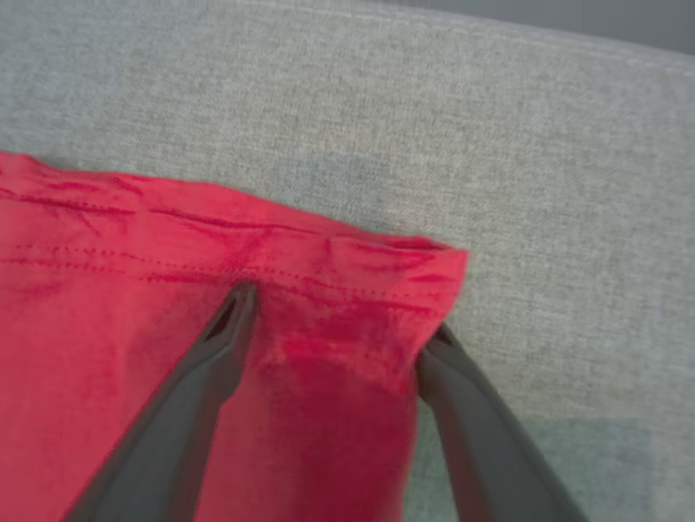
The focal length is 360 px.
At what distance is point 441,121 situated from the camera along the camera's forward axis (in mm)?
120

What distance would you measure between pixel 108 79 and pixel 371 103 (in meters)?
0.095

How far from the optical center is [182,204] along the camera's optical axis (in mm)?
113

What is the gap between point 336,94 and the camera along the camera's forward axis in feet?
0.396

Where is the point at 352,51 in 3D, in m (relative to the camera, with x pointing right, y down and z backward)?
(0.002, -0.073, -0.123)

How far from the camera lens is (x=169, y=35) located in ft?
0.400

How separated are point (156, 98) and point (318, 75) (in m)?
0.058

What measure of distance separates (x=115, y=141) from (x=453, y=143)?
12.0 cm

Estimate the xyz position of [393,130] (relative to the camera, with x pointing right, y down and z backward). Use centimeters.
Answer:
(1.5, -4.4, -12.0)

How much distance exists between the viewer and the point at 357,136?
11.9cm

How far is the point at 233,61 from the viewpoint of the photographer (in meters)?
0.121

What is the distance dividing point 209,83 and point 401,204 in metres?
0.080

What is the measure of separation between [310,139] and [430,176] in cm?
4.1

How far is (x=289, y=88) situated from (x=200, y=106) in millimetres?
32

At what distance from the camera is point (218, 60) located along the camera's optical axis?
0.398 feet

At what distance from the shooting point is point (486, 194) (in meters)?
0.117

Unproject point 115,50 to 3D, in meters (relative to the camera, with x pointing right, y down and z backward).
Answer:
(-0.085, -0.078, -0.120)

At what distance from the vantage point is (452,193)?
0.383 ft
